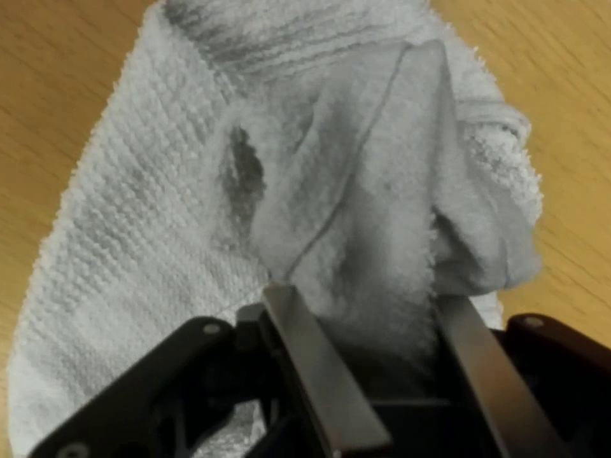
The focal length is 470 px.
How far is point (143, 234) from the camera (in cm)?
16.4
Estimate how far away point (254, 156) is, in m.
0.149
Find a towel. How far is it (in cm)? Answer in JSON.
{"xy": [303, 159], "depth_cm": 13.1}
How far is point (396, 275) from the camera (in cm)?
11.6
